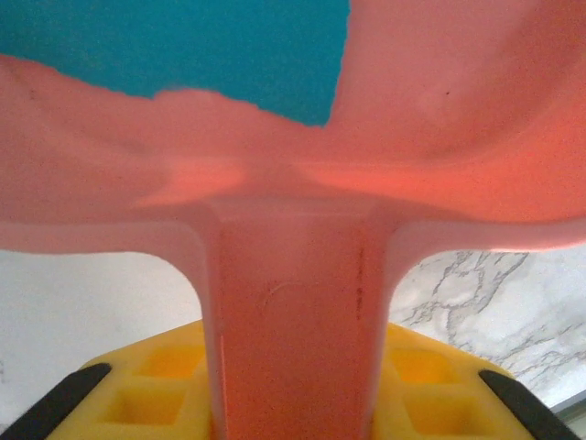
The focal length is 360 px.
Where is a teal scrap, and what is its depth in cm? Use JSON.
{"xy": [182, 47], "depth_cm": 7.7}
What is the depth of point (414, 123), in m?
0.08
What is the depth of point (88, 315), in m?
0.15
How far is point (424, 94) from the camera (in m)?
0.08
